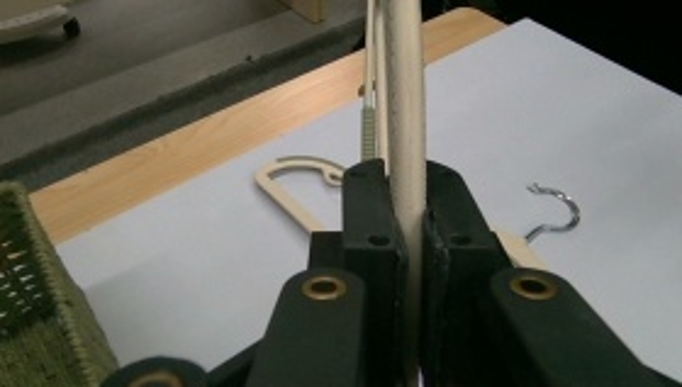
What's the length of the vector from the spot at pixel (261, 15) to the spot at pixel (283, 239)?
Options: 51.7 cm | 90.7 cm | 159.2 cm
159.2 cm
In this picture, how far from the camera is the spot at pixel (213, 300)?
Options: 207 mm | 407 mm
407 mm
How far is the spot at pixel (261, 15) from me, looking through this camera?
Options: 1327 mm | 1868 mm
1868 mm
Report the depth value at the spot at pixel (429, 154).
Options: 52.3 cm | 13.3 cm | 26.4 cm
52.3 cm
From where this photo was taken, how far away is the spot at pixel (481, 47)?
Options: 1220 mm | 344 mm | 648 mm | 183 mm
648 mm
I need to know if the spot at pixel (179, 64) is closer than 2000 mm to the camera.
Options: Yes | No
Yes
